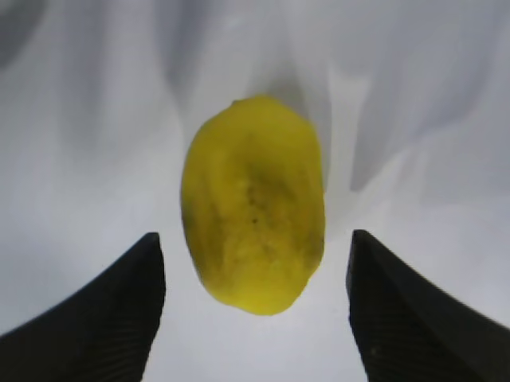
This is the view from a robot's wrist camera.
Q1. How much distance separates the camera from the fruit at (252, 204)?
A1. 0.109 m

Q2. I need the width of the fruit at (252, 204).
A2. 0.044 m

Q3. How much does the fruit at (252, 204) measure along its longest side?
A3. 0.069 m

